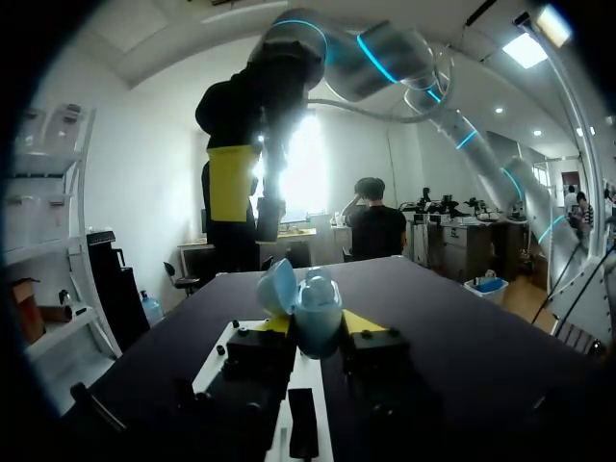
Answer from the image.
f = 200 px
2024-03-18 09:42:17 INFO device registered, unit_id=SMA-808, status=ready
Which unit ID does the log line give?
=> SMA-808
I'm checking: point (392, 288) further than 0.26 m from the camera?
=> yes
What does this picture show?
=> A wide-angle view from a gripper shows a light blue object held over a dark table, with a robot arm with glowing blue rings overhead and a person in black seated in the bright room beyond.
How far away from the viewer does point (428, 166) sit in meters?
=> about 2.60 m
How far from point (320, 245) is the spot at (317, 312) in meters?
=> about 2.45 m
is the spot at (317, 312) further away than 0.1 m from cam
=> no
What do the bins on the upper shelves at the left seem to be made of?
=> They seem to be made of translucent plastic.
